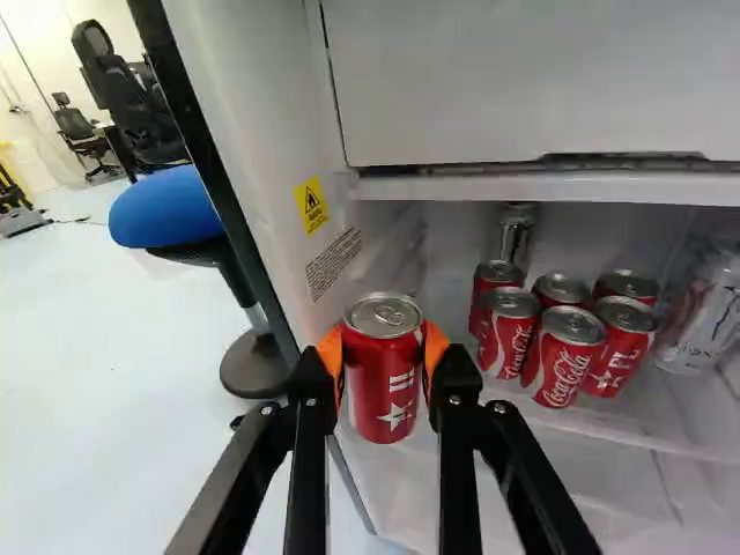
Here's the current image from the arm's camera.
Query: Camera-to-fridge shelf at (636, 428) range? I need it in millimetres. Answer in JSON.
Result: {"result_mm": 285}
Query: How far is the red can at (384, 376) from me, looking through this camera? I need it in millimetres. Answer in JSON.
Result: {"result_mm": 155}
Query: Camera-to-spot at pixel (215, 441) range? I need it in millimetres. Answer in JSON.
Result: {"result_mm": 687}
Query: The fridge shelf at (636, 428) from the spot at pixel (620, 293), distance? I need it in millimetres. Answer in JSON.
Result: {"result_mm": 144}
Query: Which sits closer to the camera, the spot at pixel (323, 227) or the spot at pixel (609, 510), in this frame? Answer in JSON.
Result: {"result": "spot at pixel (323, 227)"}
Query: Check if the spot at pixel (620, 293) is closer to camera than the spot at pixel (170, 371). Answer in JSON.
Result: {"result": true}
